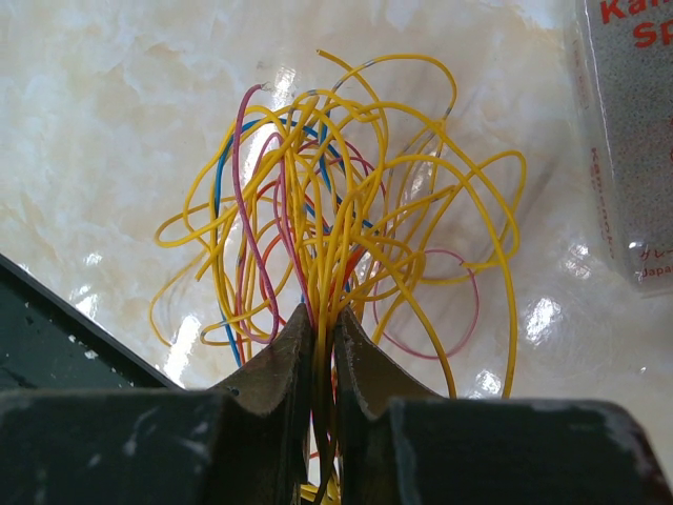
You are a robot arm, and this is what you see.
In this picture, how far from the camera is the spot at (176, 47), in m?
Roughly 0.218m.

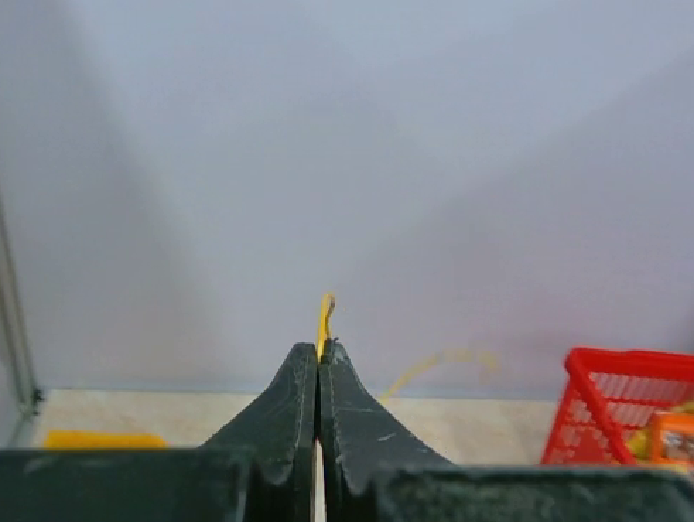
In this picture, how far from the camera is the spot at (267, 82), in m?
Roughly 0.674m.

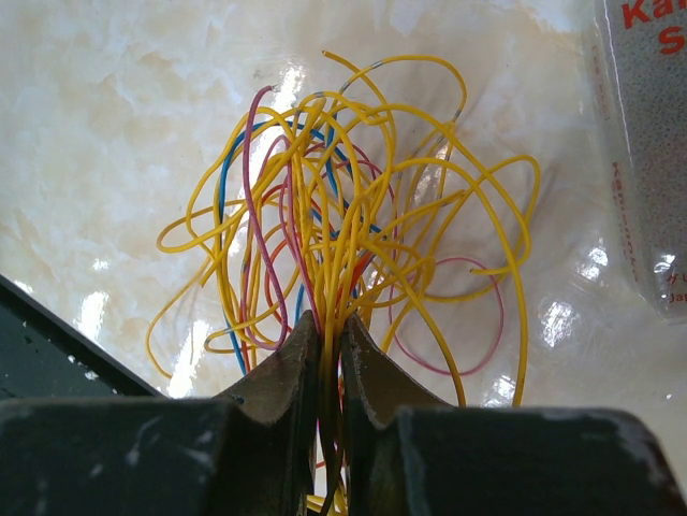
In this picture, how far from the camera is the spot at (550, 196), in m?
Roughly 0.169m.

